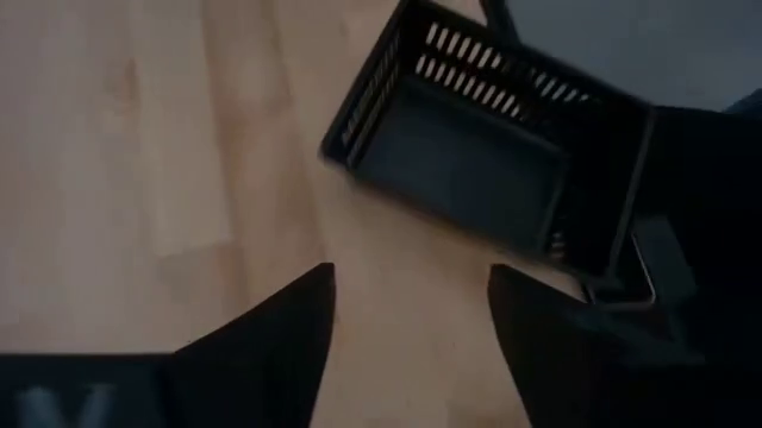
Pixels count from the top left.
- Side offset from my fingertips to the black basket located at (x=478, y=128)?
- Right 5.6 centimetres
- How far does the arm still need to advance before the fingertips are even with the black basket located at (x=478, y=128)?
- About 18.3 centimetres
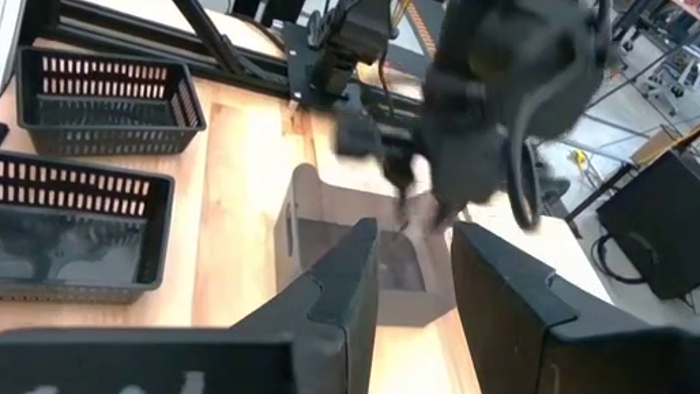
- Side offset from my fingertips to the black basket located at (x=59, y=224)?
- Left 28.4 centimetres
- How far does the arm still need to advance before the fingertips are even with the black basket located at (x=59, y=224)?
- About 23.3 centimetres
